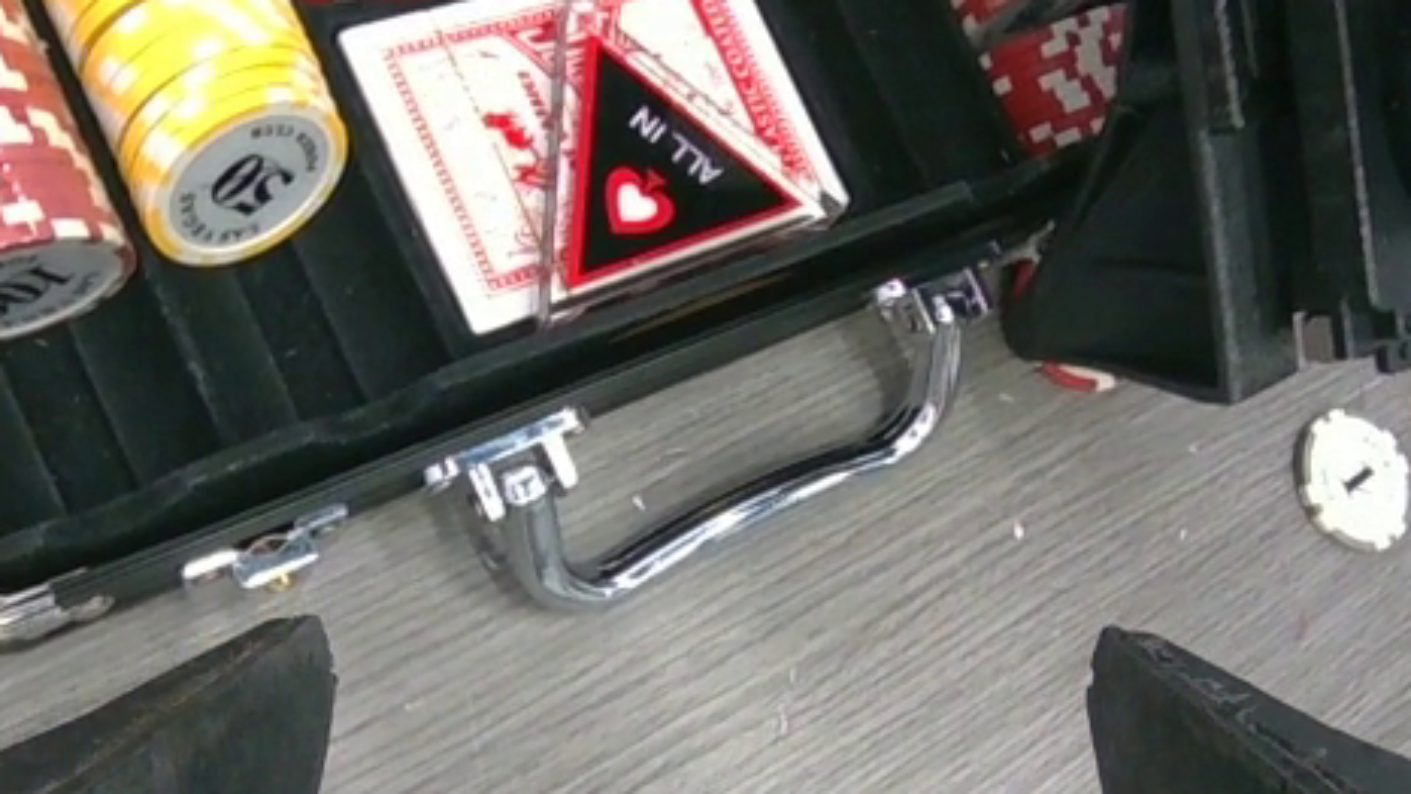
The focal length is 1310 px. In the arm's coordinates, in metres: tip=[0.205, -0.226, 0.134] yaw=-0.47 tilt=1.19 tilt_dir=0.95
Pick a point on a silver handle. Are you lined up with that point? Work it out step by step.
Silver handle: pixel (519, 471)
Spot straight below the gripper: (484, 756)
Offset right in the picture ≈ -0.003 m
Offset up in the picture ≈ 0.048 m
Picture right, in the arm's axes = (cos(yaw), sin(yaw)) = (cos(-0.47), sin(-0.47)) = (0.892, -0.453)
Picture up, in the arm's axes = (-sin(yaw), cos(yaw)) = (0.453, 0.892)
Move = offset right · picture right + offset up · picture up = -0.003 · (0.892, -0.453) + 0.048 · (0.453, 0.892) = (0.019, 0.044) m
New position = tip + move = (0.205, -0.226) + (0.019, 0.044) = (0.224, -0.182) m
Distance to move = √(0.019² + 0.044²) = 0.048 m
Lined up (within 0.02 m)? 0.048 ≥ 0.02, so no
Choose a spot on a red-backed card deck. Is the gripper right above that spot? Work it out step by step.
Red-backed card deck: pixel (467, 68)
Spot straight below the gripper: (484, 756)
Offset right in the picture ≈ -0.017 m
Offset up in the picture ≈ 0.130 m
Picture right, in the arm's axes = (cos(yaw), sin(yaw)) = (cos(-0.47), sin(-0.47)) = (0.892, -0.453)
Picture up, in the arm's axes = (-sin(yaw), cos(yaw)) = (0.453, 0.892)
Move = offset right · picture right + offset up · picture up = -0.017 · (0.892, -0.453) + 0.130 · (0.453, 0.892) = (0.044, 0.124) m
New position = tip + move = (0.205, -0.226) + (0.044, 0.124) = (0.249, -0.102) m
Distance to move = √(0.044² + 0.124²) = 0.132 m
Lined up (within 0.02 m)? 0.132 ≥ 0.02, so no
